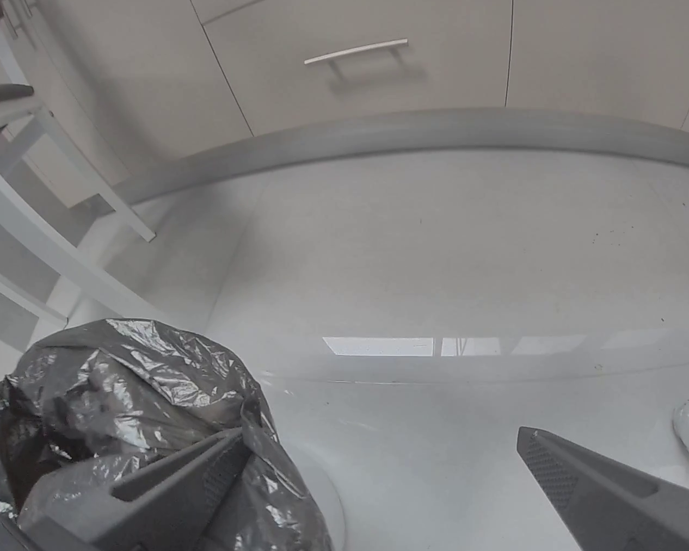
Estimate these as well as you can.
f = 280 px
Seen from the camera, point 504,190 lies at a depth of 42.4 centimetres.
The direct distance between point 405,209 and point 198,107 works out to 43.4 centimetres.
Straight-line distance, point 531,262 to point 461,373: 18.9 centimetres.
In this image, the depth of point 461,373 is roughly 28.0 centimetres.
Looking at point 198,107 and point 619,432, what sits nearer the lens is point 619,432.
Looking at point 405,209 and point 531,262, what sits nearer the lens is point 531,262.
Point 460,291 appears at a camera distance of 34.0 centimetres.
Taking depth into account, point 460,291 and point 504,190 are 22.4 centimetres apart.
